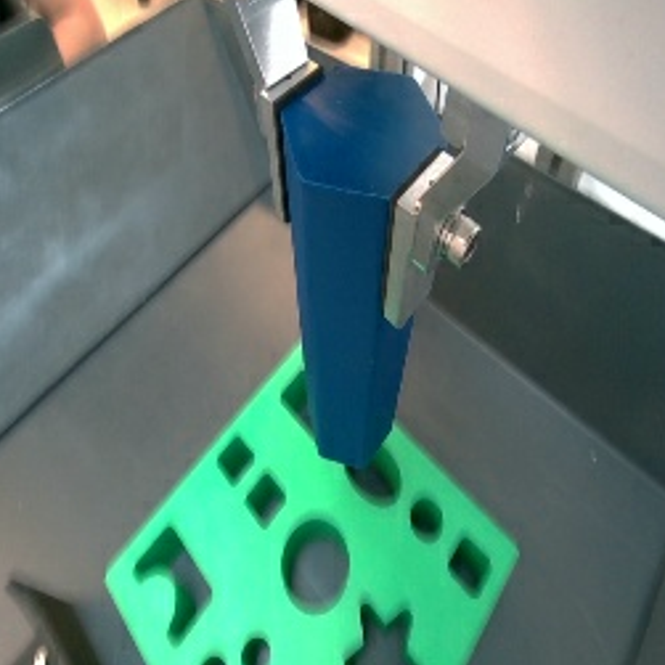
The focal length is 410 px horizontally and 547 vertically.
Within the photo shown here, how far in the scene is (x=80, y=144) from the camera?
45.2 cm

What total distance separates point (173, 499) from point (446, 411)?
0.265 m

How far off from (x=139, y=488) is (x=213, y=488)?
4.12 inches

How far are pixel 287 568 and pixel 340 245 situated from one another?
27.4 cm

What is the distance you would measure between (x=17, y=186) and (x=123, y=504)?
277 mm

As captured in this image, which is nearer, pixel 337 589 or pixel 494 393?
pixel 337 589

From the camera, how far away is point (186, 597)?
1.102 feet

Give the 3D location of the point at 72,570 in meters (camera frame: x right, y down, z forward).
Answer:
(-0.236, 0.163, 0.369)

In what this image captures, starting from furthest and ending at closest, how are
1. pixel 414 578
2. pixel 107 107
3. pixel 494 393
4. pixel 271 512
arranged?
pixel 107 107 → pixel 494 393 → pixel 271 512 → pixel 414 578

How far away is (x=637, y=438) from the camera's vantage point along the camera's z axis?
0.376 metres

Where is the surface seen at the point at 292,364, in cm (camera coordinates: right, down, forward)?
(-3.8, 2.3, 39.6)

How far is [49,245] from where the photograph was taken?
1.472ft

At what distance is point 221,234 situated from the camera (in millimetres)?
546

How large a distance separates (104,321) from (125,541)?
0.199 m

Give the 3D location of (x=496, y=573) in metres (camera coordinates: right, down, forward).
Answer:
(0.123, 0.136, 0.309)

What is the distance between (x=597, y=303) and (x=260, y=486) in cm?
30.8

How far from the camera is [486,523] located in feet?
1.068

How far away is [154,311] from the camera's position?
49.4 cm

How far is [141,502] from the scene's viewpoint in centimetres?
39.5

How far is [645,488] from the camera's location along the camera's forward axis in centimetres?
38.1

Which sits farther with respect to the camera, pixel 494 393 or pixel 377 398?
pixel 494 393

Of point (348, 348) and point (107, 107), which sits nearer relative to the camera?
point (348, 348)

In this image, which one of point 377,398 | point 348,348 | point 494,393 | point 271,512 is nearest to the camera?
point 348,348
